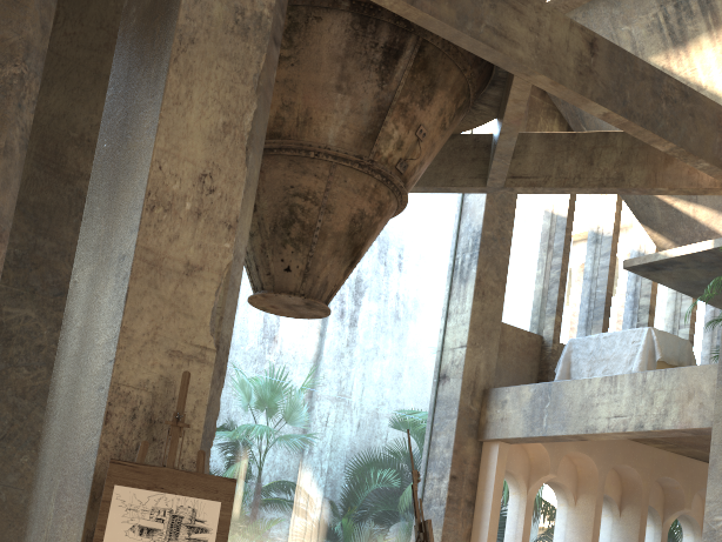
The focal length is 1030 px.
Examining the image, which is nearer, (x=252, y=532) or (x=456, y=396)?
(x=456, y=396)

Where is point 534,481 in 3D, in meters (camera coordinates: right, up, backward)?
(2.45, -2.96, -14.49)

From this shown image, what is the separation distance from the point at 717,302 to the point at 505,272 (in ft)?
12.0

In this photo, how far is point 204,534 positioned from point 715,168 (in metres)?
7.39

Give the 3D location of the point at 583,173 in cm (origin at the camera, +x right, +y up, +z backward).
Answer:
(240, 103, -1170)

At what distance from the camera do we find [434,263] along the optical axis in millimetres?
60324

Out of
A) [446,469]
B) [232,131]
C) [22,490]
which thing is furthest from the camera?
[446,469]

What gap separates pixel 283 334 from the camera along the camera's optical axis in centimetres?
5484

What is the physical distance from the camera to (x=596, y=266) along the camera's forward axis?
1617cm

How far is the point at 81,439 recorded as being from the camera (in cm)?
588

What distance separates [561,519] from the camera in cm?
5145

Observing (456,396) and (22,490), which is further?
(456,396)

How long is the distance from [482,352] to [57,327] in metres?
6.83

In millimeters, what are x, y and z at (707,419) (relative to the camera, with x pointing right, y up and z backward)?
(3693, -1593, -11215)

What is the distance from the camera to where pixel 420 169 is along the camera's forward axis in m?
10.4

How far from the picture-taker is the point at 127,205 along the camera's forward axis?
20.6ft

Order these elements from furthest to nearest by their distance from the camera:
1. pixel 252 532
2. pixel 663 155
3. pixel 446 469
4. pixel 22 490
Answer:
pixel 252 532
pixel 446 469
pixel 663 155
pixel 22 490

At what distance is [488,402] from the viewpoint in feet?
46.3

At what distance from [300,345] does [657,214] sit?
1623 inches

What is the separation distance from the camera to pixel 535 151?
39.2 feet

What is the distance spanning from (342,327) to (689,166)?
46019 millimetres

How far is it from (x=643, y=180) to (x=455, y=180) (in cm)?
203

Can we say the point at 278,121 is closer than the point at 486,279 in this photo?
Yes
